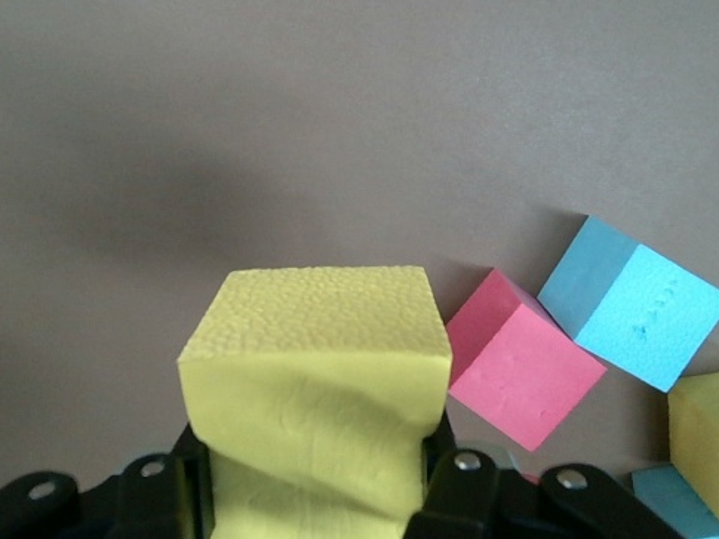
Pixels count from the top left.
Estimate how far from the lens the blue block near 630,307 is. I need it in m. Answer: Its depth is about 0.280 m.
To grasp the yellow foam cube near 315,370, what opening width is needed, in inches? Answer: Close to 2.2 in.
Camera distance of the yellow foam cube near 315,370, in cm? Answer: About 12.0 cm.
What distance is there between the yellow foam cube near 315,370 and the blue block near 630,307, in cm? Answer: Roughly 21.5 cm.
